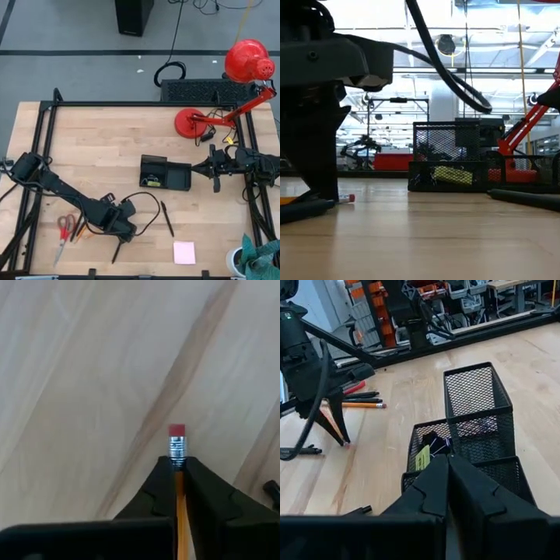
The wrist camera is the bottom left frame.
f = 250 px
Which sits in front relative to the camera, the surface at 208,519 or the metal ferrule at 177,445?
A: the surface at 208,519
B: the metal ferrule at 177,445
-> A: the surface at 208,519
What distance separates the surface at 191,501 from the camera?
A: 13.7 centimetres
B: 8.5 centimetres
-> B: 8.5 centimetres
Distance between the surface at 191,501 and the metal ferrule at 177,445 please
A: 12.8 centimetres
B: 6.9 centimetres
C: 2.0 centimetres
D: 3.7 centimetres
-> C: 2.0 centimetres
